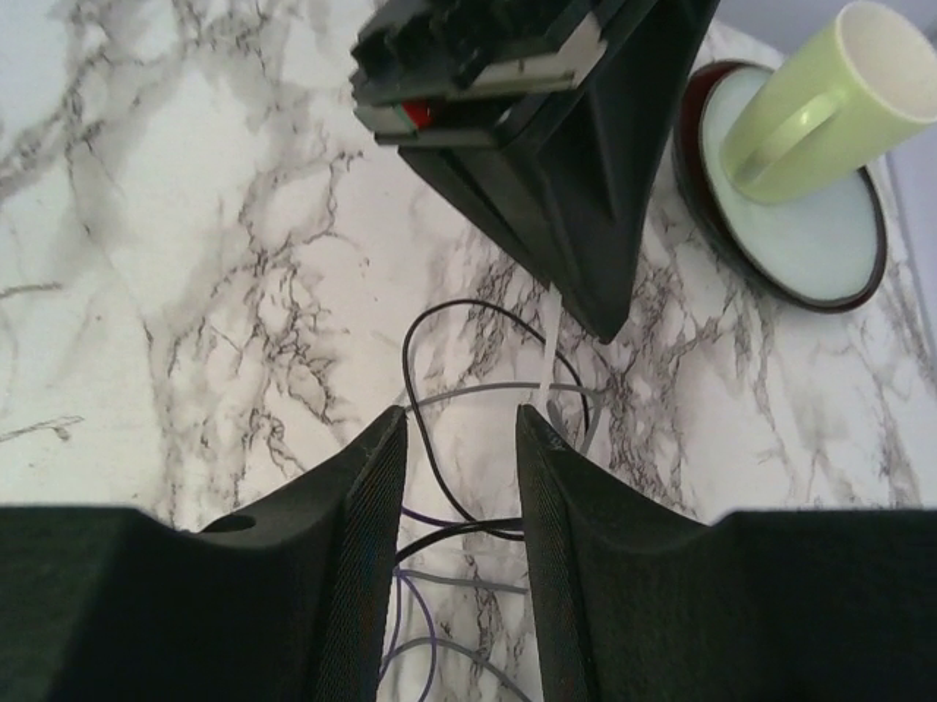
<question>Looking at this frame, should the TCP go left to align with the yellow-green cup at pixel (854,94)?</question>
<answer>no</answer>
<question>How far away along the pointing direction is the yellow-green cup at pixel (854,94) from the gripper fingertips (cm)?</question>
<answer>21.4 centimetres</answer>
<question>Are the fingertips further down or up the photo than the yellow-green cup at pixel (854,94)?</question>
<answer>down</answer>
